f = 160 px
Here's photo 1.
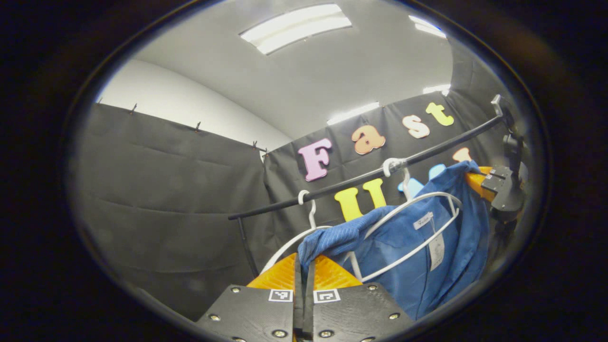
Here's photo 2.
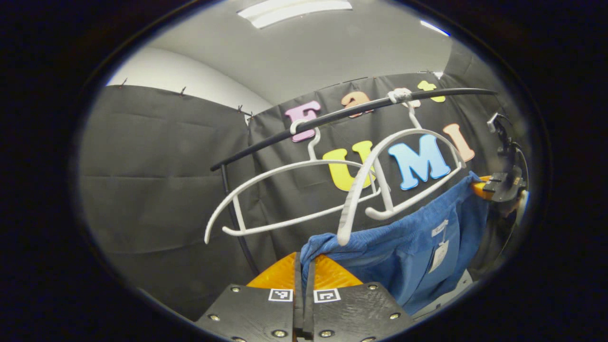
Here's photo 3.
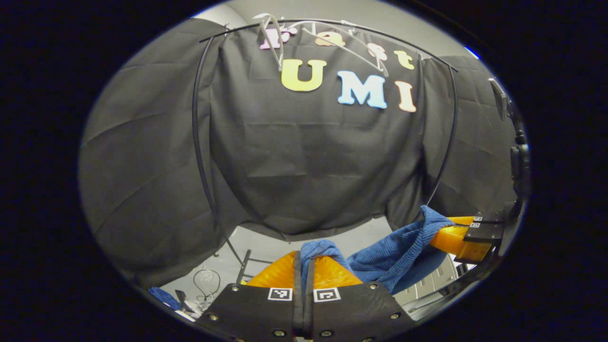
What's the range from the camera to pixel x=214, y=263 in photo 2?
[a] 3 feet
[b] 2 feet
b
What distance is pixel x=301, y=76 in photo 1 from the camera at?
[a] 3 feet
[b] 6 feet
b
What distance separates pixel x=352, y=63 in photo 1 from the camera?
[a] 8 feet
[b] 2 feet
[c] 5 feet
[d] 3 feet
c
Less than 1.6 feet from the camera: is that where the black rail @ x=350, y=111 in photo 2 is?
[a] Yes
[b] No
a
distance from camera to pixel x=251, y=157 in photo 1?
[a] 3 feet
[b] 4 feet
b
